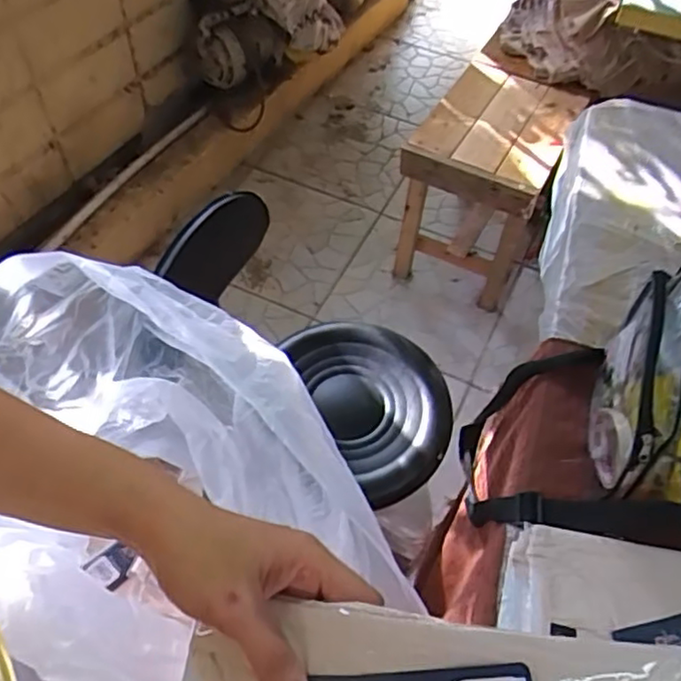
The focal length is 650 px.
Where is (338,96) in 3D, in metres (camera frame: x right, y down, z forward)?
(-0.006, -0.794, 2.123)

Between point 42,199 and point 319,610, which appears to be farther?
point 42,199

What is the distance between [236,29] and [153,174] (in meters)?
0.494

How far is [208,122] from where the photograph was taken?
6.042 ft

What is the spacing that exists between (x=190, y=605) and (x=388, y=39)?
233.3 cm

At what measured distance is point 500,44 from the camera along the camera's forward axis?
1.593 meters

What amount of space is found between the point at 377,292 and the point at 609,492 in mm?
1082

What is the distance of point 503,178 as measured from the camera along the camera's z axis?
1.338 meters

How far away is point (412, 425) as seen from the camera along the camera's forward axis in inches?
39.06

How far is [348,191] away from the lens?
191.0 centimetres

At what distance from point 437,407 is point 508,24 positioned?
110.4cm

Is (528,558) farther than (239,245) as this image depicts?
No

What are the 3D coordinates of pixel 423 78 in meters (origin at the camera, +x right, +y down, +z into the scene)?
(0.284, -0.894, 2.220)

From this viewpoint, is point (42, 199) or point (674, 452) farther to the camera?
point (42, 199)

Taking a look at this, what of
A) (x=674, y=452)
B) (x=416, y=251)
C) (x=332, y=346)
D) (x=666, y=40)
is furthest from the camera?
(x=416, y=251)

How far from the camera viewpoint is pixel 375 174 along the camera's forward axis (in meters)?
1.954

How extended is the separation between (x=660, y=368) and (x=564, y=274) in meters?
0.284

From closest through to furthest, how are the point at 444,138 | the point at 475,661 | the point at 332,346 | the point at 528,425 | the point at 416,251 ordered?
the point at 475,661
the point at 528,425
the point at 332,346
the point at 444,138
the point at 416,251

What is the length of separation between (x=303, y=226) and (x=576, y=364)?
1.138m

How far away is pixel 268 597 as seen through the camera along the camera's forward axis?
337 mm

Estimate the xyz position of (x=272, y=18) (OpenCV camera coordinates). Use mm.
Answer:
(-186, -879, 1775)

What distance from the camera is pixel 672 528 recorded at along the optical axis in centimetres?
65.3

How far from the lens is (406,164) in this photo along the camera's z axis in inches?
56.04
